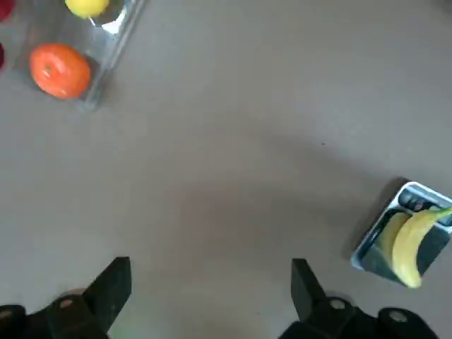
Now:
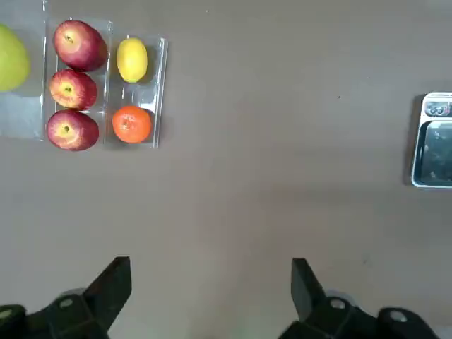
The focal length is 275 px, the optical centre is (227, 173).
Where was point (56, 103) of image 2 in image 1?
out of view
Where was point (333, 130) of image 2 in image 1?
[301, 175]
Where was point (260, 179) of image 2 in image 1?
[200, 194]
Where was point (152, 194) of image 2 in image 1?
[67, 161]
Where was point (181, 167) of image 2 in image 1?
[113, 144]
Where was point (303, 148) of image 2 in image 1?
[261, 181]
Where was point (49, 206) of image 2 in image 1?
out of view
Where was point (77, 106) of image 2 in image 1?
out of view
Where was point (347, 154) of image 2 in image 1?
[304, 206]
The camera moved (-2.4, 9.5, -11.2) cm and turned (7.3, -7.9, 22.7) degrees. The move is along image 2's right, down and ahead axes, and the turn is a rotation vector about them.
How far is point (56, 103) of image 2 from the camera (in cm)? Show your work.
Match in image 1: out of view, so can't triangulate
Estimated depth ≈ 59.6 cm
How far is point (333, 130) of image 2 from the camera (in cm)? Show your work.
Match in image 1: (301, 175)
Lens distortion: small
Without the rotation = (301, 175) rotated by (-7.3, 7.9, -22.7) degrees = (344, 172)
Disparity in y = 172 - 130 = 42 px
Pixels from centre = 172 - 173 = -1 px
Depth = (focal length * move down - pixels from centre * move ahead) / disparity = (275 * 9.5 - (-1) * (-11.2)) / 42 = (2612.5 - 11.2) / 42 = 2601.3 / 42 = 61.9 cm
